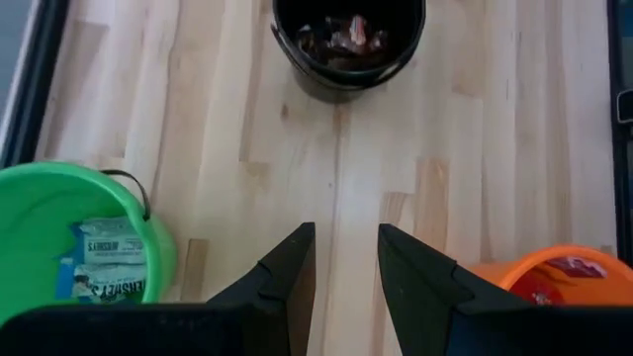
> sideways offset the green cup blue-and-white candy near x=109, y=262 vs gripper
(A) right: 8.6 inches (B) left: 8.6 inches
B
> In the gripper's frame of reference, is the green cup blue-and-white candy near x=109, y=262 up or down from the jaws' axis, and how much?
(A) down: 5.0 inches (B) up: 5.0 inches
A
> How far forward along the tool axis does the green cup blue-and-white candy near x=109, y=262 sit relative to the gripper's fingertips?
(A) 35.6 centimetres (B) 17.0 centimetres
B
